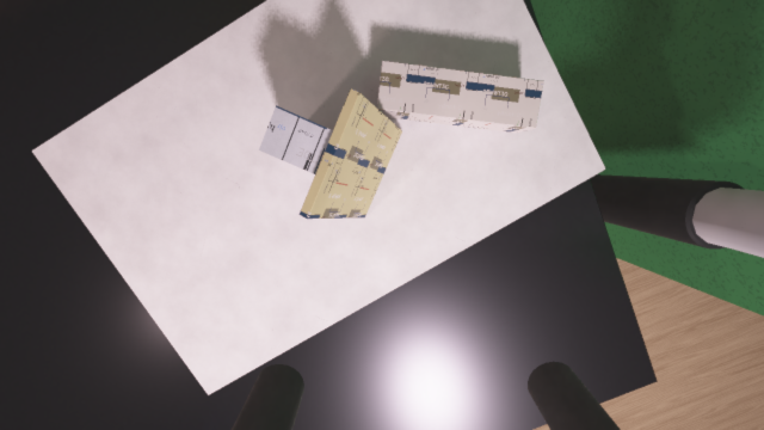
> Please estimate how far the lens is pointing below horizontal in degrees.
82
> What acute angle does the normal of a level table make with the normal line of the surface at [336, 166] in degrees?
69
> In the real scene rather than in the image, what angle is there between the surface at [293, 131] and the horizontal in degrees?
0
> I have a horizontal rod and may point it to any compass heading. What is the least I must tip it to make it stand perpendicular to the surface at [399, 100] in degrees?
90
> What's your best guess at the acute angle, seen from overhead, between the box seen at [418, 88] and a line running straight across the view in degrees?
7
